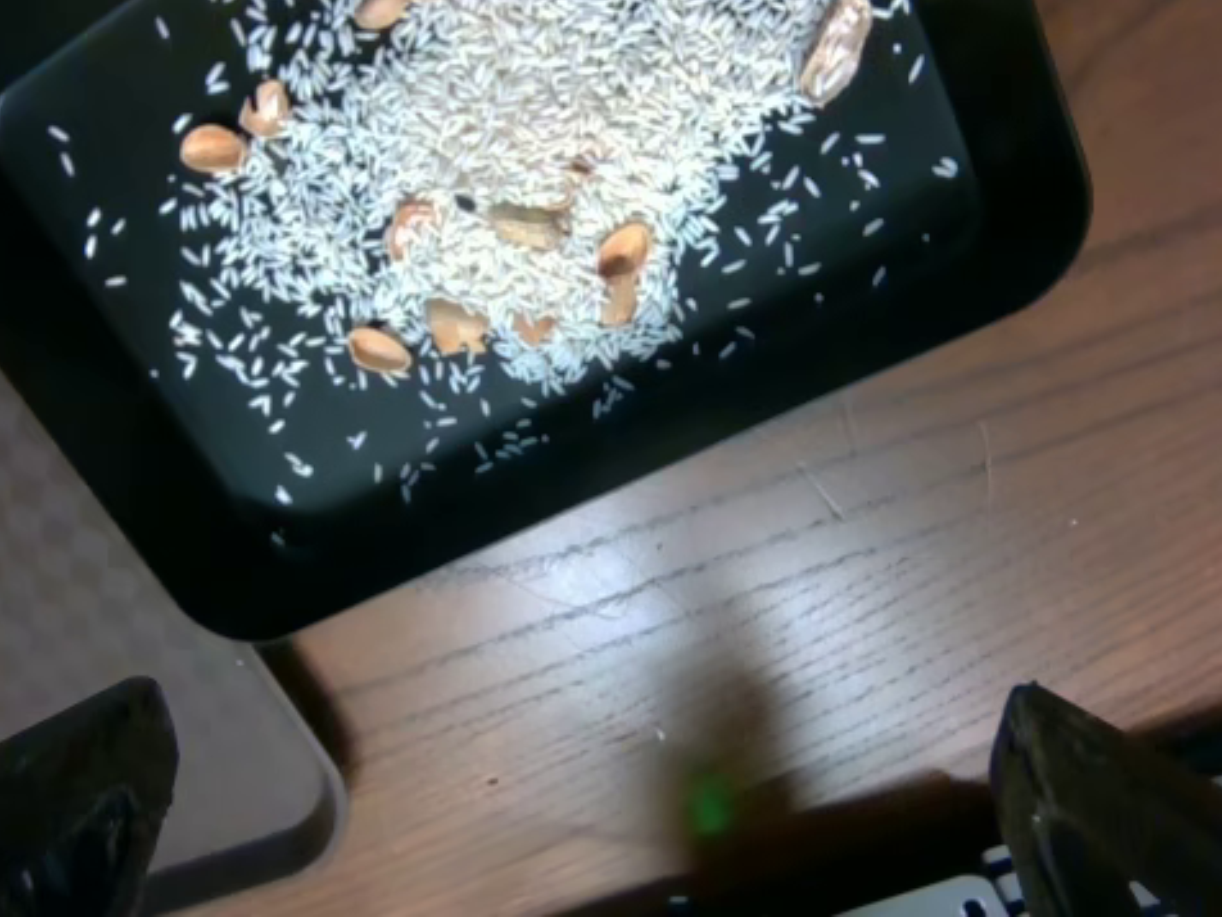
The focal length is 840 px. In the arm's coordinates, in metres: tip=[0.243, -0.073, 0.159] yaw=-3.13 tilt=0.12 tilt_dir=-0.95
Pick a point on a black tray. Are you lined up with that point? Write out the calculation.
Black tray: at (263, 566)
Spot straight below the gripper: (613, 384)
Gap right in the image: about -0.117 m
Gap up in the image: about -0.066 m
Image right, in the arm's axes = (cos(yaw), sin(yaw)) = (cos(-3.13), sin(-3.13)) = (-1.000, -0.012)
Image up, in the arm's axes = (-sin(yaw), cos(yaw)) = (0.012, -1.000)
Move = gap right * image right + gap up * image up = -0.117 * (-1.000, -0.012) + (-0.066) * (0.012, -1.000) = (0.116, 0.067) m
Goal = tip + move = (0.243, -0.073) + (0.116, 0.067) = (0.359, -0.006) m
Length of the move = sqrt(0.116^2 + 0.067^2) = 0.134 m
Lined up (within 0.02 m)? 0.134 >= 0.02, so no
